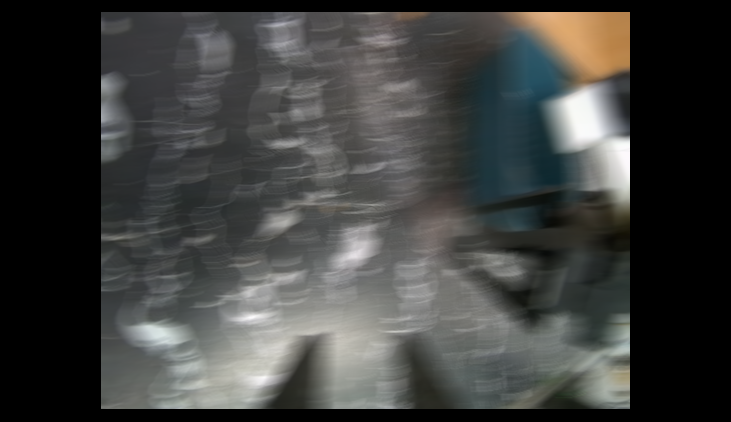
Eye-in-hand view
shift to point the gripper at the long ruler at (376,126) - Right 1.5 cm, up 5.6 cm.
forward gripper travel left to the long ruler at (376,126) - 19.1 cm.
